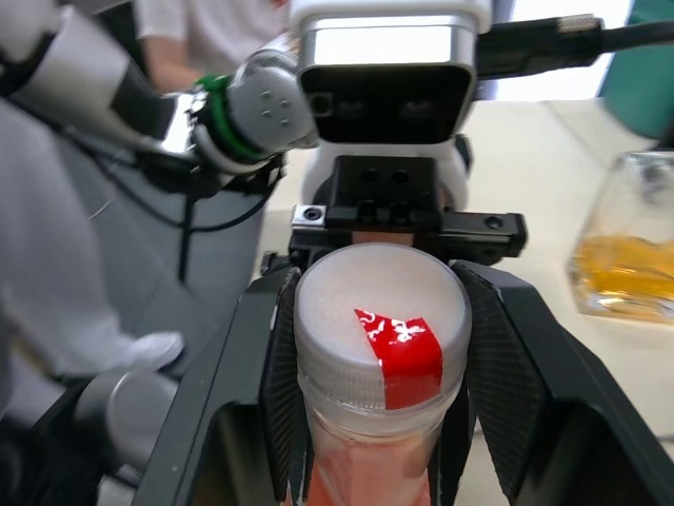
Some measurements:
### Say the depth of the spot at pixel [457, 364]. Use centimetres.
about 8 centimetres

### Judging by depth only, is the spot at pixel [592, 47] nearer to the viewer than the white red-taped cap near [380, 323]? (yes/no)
no

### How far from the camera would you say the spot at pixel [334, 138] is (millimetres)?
about 127 millimetres

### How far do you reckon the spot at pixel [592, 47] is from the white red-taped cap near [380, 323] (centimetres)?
about 9 centimetres

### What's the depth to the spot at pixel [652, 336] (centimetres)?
about 30 centimetres

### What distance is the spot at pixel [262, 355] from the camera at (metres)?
about 0.06 metres

